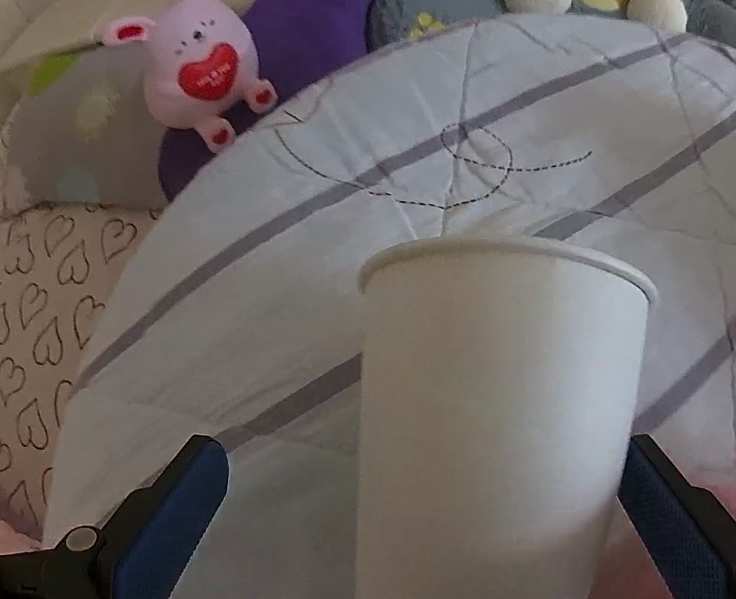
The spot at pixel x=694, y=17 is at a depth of 18.0 inches.
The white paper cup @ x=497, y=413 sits 3.1 inches from the camera.
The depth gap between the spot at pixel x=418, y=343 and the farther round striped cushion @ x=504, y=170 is 3.3 inches.
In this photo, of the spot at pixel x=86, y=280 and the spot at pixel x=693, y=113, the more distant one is the spot at pixel x=86, y=280.
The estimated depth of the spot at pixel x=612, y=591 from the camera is 4.1 inches.
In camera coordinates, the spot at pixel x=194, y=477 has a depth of 3.8 inches.
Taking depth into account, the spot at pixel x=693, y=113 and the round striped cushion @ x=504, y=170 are 4.4 inches apart.
